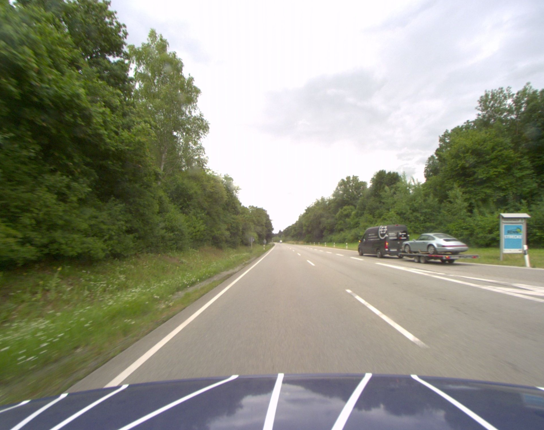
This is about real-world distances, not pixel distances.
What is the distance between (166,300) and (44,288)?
324 centimetres

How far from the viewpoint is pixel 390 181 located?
5718cm

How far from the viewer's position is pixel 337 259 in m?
20.7

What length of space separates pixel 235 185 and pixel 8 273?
94.5ft

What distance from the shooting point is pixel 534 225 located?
25.3 metres

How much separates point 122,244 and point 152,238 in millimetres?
3594

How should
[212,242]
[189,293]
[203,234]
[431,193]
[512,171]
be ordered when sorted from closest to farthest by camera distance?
[189,293]
[203,234]
[212,242]
[512,171]
[431,193]

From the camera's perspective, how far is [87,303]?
778 centimetres

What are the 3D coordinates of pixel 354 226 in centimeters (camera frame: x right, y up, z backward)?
(2034, -306, -6306)

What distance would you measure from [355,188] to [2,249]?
79.1 metres

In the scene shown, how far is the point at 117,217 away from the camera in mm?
10912

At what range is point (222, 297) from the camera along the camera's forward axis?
7776mm

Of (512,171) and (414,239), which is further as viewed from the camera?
(512,171)

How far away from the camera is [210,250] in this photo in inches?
998

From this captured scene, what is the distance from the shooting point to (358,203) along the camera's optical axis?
224 ft

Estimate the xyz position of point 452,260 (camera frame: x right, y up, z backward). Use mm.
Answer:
(9221, -2331, -12652)

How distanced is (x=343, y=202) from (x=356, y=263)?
6446 centimetres

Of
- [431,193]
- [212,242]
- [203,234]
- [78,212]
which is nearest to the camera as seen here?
[78,212]

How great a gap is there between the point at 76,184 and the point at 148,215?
3983 mm

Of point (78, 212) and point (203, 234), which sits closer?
point (78, 212)

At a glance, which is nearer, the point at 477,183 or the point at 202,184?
the point at 202,184

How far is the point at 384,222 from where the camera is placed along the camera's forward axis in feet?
153

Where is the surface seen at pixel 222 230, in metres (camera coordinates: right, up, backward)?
(-5.38, -1.82, -28.85)
